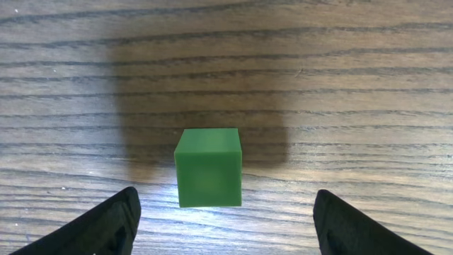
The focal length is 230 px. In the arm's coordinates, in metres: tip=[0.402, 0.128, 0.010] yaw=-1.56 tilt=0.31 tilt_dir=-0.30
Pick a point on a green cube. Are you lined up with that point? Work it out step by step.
Green cube: pixel (209, 168)
Where the gripper would land: (227, 198)
Error right in the image: about -0.007 m
Error up in the image: about 0.016 m
Image right, in the arm's axes = (cos(yaw), sin(yaw)) = (cos(-1.56), sin(-1.56)) = (0.011, -1.000)
Image up, in the arm's axes = (-sin(yaw), cos(yaw)) = (1.000, 0.011)
Move = error right * image right + error up * image up = -0.007 * (0.011, -1.000) + 0.016 * (1.000, 0.011) = (0.016, 0.007) m
Target = tip + move = (0.402, 0.128) + (0.016, 0.007) = (0.418, 0.135) m
Length of the move = sqrt(0.016^2 + 0.007^2) = 0.017 m
Lined up (within 0.02 m)? 0.017 < 0.02, so yes
